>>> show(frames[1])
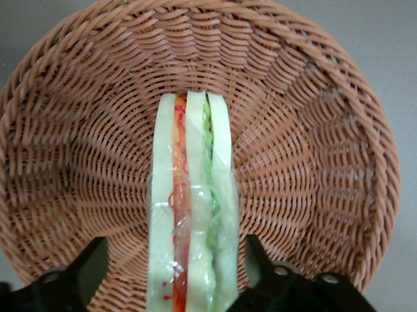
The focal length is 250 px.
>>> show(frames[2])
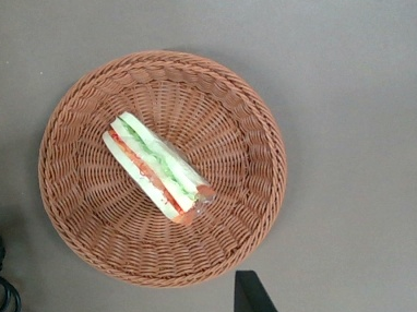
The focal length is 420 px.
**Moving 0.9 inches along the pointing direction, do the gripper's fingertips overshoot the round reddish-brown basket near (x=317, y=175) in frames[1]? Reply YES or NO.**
NO.

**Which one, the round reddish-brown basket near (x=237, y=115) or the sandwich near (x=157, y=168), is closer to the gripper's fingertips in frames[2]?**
sandwich

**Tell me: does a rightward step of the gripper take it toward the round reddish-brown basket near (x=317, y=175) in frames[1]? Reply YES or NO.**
YES.

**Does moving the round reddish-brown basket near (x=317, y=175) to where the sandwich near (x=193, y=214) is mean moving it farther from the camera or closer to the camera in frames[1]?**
closer

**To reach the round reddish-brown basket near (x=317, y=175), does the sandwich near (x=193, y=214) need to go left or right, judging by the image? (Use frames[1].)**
right

